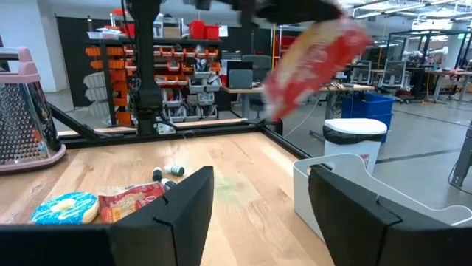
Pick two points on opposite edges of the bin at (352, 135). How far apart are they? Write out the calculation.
Real size ≈ 42.3 cm
Opposite edges: (323, 129), (379, 148)
Size in the image = √((379 - 323)² + (148 - 129)²) = 59 px
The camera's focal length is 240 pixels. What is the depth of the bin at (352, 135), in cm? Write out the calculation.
Distance from the camera = focal length · real size / size in the image = 240 · 42.3 / 59 = 172.1 cm
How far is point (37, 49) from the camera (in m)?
3.73
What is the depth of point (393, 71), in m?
4.84
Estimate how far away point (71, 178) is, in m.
0.49
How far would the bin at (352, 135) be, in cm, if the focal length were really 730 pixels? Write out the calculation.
Distance from the camera = focal length · real size / size in the image = 730 · 42.3 / 59 = 523.4 cm
